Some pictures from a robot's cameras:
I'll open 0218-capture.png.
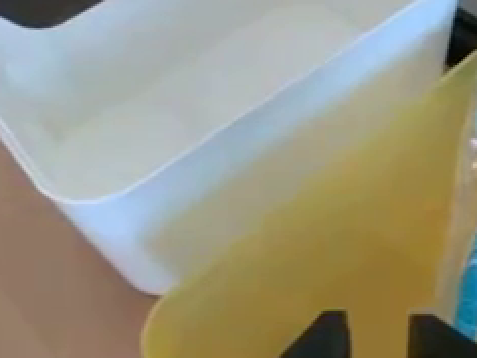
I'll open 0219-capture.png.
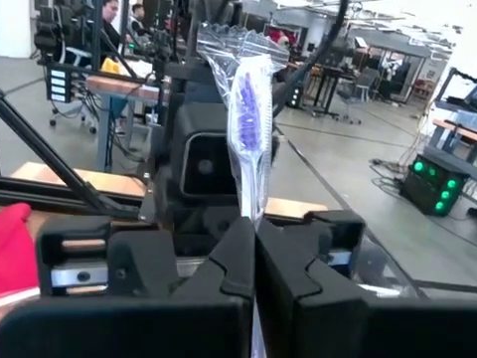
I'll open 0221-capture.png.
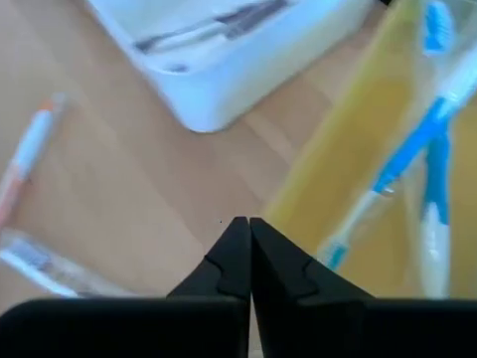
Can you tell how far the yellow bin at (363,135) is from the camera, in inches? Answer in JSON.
{"answer_in": 9.2}
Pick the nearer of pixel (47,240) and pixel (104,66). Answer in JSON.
{"answer": "pixel (47,240)"}
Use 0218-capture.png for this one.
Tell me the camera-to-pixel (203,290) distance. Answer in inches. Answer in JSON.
{"answer_in": 8.5}
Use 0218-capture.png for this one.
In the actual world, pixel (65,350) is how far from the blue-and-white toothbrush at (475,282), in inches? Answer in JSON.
{"answer_in": 6.7}
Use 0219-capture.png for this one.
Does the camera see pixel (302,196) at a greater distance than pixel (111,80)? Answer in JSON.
{"answer": true}
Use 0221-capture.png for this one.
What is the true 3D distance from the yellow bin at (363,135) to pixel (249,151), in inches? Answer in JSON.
{"answer_in": 3.2}
